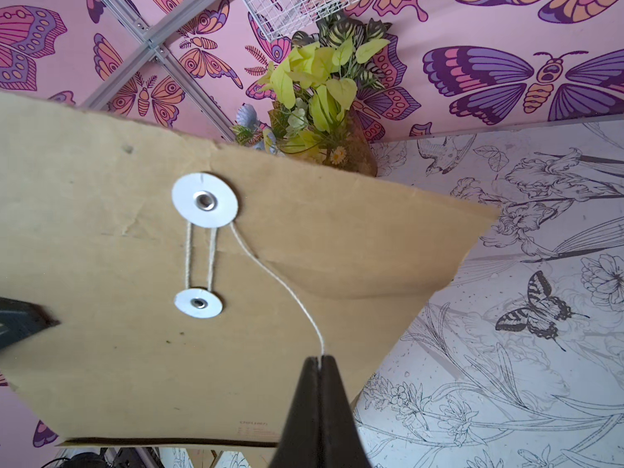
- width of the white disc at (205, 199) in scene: 2.3 cm
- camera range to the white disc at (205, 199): 10.5 cm
